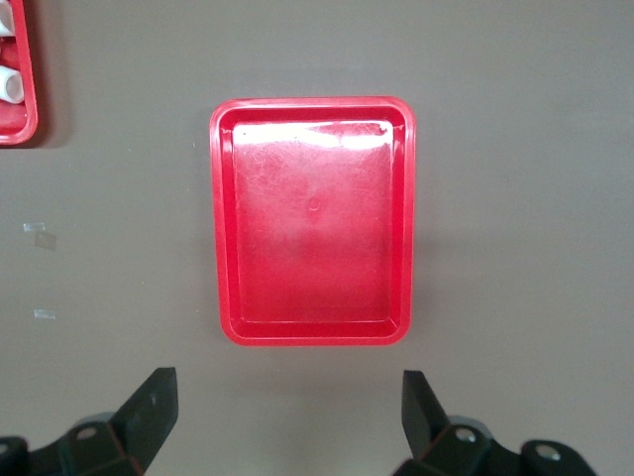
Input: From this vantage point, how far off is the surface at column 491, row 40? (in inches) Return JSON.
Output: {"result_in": 19.4}
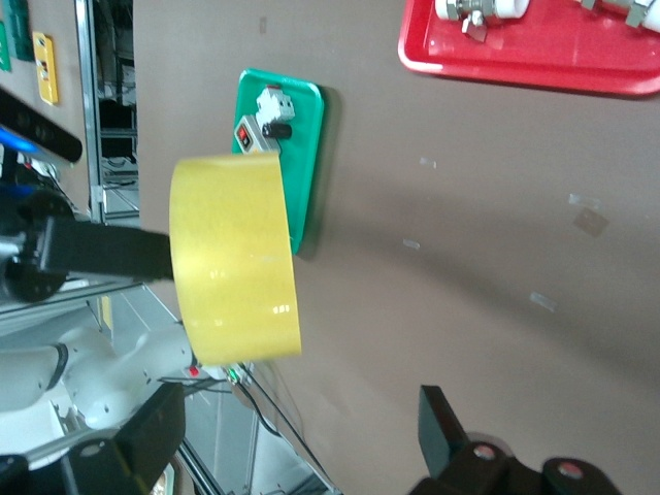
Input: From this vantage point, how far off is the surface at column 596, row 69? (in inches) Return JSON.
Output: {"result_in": 16.4}
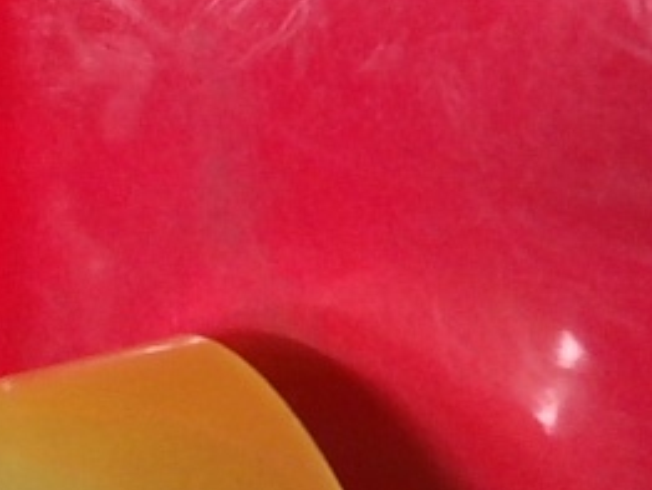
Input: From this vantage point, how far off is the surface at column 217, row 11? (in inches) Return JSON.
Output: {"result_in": 7.0}
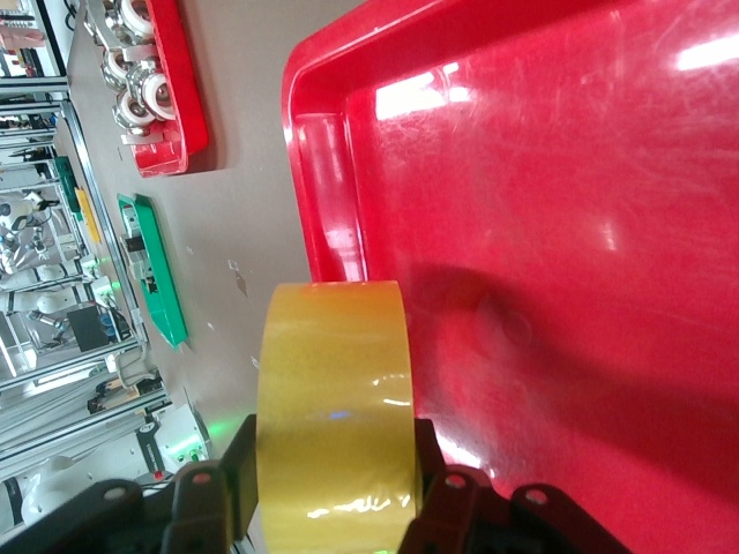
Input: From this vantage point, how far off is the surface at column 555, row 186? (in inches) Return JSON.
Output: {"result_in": 6.3}
